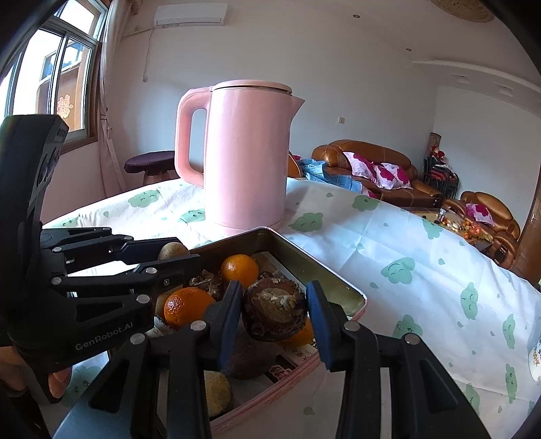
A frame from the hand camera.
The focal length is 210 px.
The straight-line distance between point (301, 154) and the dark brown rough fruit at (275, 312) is 267.4 cm.
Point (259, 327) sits 10.5 cm from the camera.
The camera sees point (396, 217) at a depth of 31.3 cm.
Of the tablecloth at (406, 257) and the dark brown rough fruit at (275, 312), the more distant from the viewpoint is the tablecloth.
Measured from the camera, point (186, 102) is 25.4 cm away.
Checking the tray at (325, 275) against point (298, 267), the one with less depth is the tray at (325, 275).
